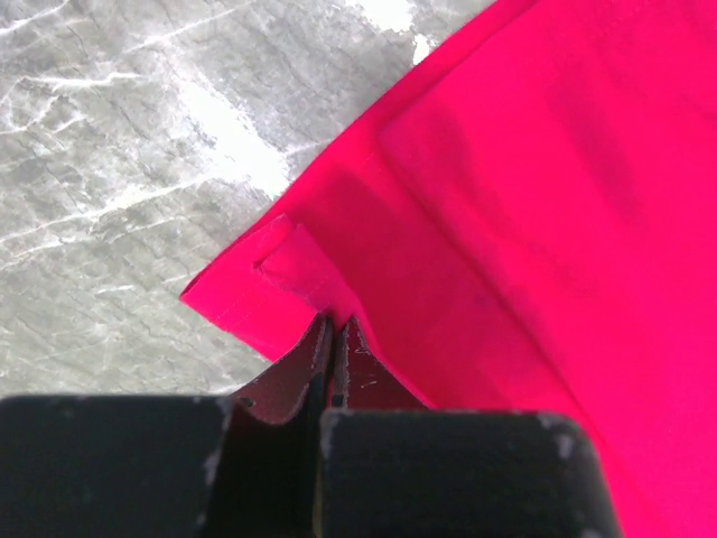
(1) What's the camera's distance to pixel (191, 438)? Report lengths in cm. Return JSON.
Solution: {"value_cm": 3.2}
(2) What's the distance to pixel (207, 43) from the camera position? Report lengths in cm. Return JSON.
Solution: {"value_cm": 15.5}
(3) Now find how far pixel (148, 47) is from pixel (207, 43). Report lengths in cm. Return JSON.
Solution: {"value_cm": 2.2}
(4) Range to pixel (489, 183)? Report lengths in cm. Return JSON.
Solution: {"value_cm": 17.2}
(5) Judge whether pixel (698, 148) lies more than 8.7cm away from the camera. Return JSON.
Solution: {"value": true}
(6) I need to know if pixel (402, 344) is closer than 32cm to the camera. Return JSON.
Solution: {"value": true}
